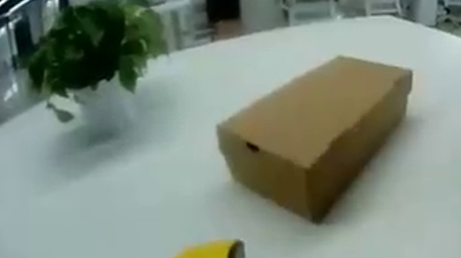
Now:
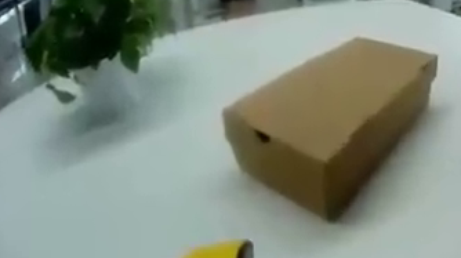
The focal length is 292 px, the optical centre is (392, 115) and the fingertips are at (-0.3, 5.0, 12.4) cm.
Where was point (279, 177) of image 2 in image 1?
[267, 183]
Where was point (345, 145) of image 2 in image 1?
[325, 152]
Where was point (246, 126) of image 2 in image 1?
[238, 138]
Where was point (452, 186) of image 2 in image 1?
[429, 188]
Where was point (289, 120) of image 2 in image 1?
[276, 132]
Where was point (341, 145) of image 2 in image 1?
[322, 153]
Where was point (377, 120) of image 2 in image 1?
[356, 130]
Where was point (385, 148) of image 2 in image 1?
[366, 156]
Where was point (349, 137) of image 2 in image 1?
[329, 145]
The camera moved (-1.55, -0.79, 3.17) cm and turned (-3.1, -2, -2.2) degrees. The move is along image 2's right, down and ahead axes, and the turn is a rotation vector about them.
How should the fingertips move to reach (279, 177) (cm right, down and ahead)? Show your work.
Match in image 1: (267, 183)
Lens distortion: too large to triangulate
Depth by eye ~ 29.4 cm
Right of the camera ~ -12.3 cm
Down from the camera ~ 6.7 cm
Offset = (right, down, depth) - fingertips = (-12.3, 6.7, 29.4) - (-0.3, 5.0, 12.4) = (-12.0, 1.7, 17.0) cm
Between the fingers? no
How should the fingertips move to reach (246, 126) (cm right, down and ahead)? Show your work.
Match in image 1: (238, 138)
Lens distortion: too large to triangulate
Depth by eye ~ 27.8 cm
Right of the camera ~ -15.3 cm
Down from the camera ~ 1.2 cm
Offset = (right, down, depth) - fingertips = (-15.3, 1.2, 27.8) - (-0.3, 5.0, 12.4) = (-15.0, -3.8, 15.4) cm
Between the fingers? no
